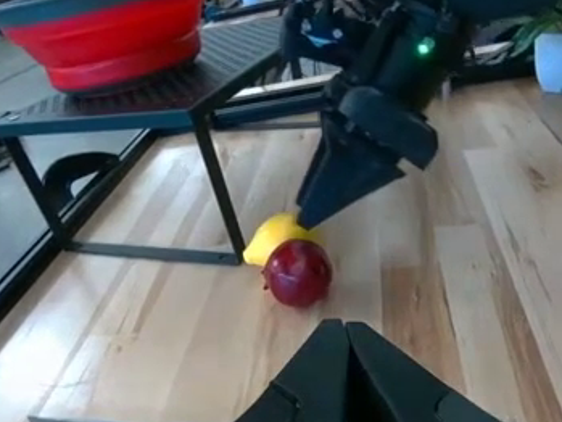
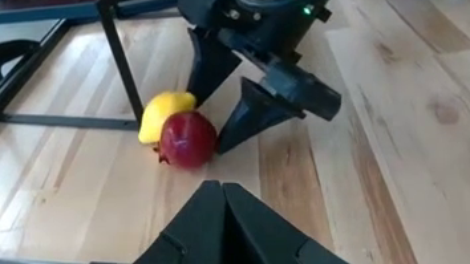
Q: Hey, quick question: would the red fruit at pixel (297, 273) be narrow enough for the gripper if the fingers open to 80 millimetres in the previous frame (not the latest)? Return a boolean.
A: true
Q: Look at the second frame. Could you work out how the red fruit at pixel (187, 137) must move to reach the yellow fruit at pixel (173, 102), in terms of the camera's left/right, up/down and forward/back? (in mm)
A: left 13 millimetres, up 32 millimetres and forward 44 millimetres
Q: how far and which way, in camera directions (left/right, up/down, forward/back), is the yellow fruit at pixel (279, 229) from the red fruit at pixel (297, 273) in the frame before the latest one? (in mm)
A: left 14 millimetres, up 33 millimetres and forward 49 millimetres
